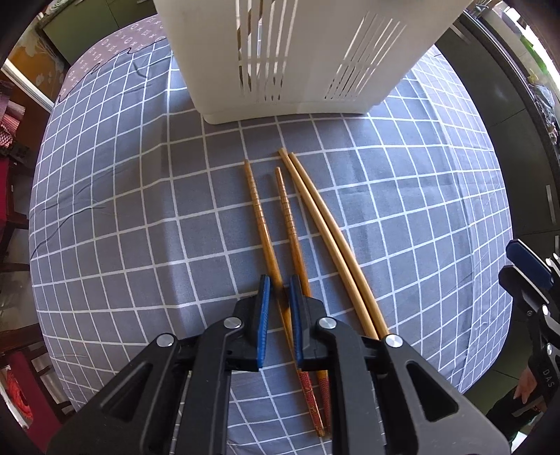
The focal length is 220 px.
(1) how far the surface at (164, 335) from the white slotted utensil holder near (298, 53)
[centimeters] Number only.
Solution: 13.6
(2) how far the surface at (381, 239) from the surface at (377, 161)
[centimeters] Number only.
Solution: 5.8
(3) how far the surface at (126, 151) from the surface at (445, 336)
[centimeters] Number only.
Solution: 31.7
(4) how far the surface at (300, 194) from the surface at (215, 297)
[centimeters] Number only.
Solution: 8.4
(5) From the camera, how far is the white slotted utensil holder near (298, 53) in centimeters? Number only.
Solution: 7.7
(6) Of the surface at (215, 297) and the surface at (164, 335), which lies nearer to the camera?
Solution: surface at (164, 335)
(7) What's the distance to the surface at (445, 336) from the camera position in centimeters? Number only.
Solution: 13.7
